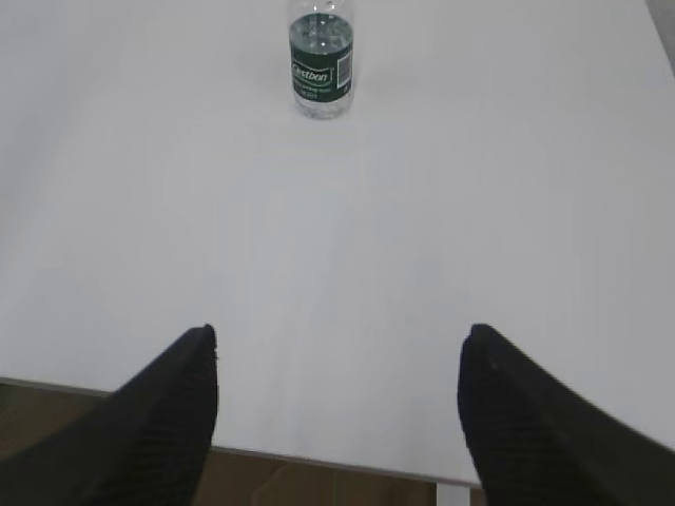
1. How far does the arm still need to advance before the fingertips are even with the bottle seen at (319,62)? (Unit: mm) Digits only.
371
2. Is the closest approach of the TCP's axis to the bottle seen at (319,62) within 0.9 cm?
no
